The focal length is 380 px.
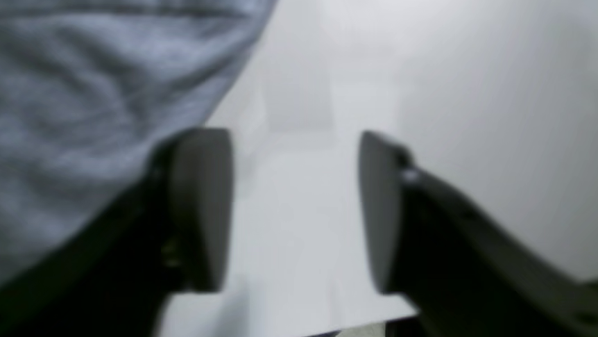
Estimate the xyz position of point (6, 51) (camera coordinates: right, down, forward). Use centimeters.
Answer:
(-12.6, -5.0, 16.4)

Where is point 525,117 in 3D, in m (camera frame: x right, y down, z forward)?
(0.121, -0.027, 0.205)

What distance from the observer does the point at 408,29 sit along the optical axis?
194 millimetres

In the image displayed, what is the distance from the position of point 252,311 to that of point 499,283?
0.15m

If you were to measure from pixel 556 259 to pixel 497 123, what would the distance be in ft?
0.27

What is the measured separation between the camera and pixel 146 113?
176 mm

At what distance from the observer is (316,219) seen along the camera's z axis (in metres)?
0.19

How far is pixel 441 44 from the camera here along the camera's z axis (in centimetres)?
19.7

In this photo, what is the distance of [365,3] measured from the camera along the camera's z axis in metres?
0.19

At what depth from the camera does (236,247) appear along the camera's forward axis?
0.19m

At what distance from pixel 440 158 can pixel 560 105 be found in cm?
7.3

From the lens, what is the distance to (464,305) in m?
0.07

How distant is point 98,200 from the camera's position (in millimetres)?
172

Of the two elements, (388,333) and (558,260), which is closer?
(558,260)

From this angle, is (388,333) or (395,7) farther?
(388,333)

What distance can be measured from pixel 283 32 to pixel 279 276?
0.12 metres

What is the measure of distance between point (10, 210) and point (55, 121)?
0.04 meters

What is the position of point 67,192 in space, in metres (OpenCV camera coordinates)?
(-0.102, 0.011, 0.166)

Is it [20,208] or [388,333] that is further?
[388,333]

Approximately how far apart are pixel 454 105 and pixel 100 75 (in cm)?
17.1

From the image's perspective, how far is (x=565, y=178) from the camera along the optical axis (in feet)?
0.69
